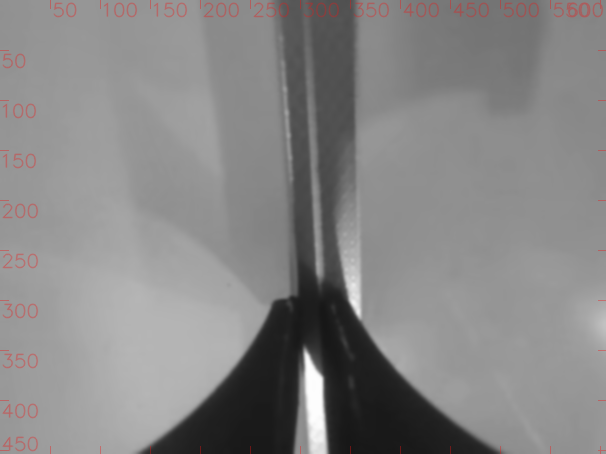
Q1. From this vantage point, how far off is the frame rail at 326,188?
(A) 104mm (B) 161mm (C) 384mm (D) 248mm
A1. (A) 104mm

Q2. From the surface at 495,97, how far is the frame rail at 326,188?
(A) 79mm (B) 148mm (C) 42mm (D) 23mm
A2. (C) 42mm

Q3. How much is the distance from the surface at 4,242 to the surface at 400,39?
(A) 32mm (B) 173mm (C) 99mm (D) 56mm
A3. (C) 99mm

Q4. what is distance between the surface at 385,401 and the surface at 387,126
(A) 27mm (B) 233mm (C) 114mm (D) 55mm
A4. (D) 55mm

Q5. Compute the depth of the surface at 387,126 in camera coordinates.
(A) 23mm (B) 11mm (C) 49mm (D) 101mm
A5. (D) 101mm

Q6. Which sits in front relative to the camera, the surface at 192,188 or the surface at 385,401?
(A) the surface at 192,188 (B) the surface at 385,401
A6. (B) the surface at 385,401

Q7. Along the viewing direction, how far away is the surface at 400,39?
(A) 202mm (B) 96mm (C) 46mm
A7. (B) 96mm

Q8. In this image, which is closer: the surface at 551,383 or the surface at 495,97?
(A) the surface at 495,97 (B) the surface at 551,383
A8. (A) the surface at 495,97

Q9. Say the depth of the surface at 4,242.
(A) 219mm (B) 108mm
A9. (B) 108mm

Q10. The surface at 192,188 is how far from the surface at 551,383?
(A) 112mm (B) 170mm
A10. (A) 112mm

